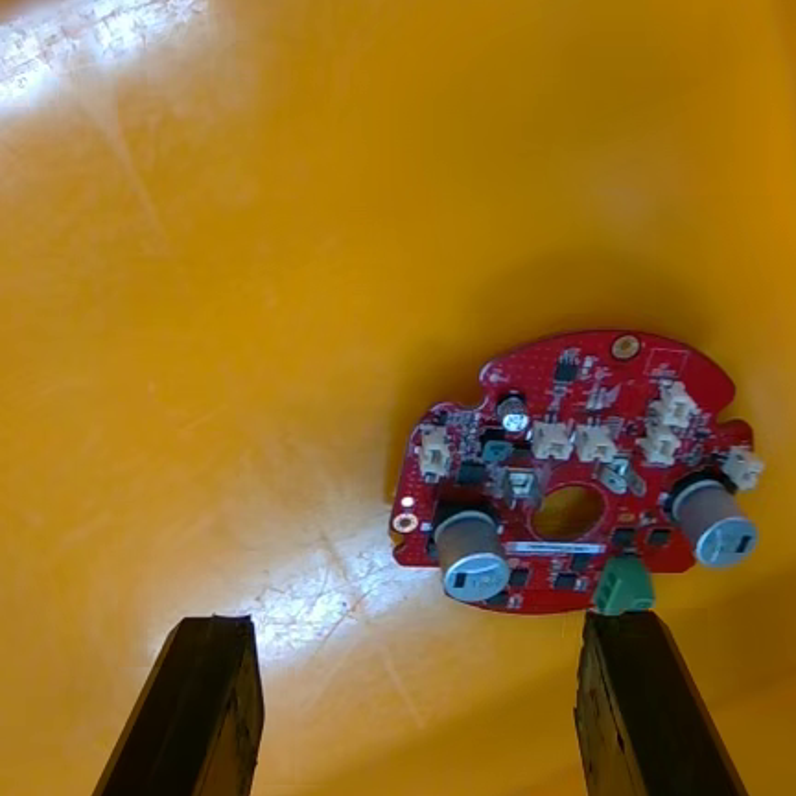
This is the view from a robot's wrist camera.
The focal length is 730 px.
How wide should I open the fingers to get around the round red circuit board at column 573, row 470, in cm? Answer: 9.1 centimetres
depth from camera for the round red circuit board at column 573, row 470
(in cm) Answer: 18.0 centimetres
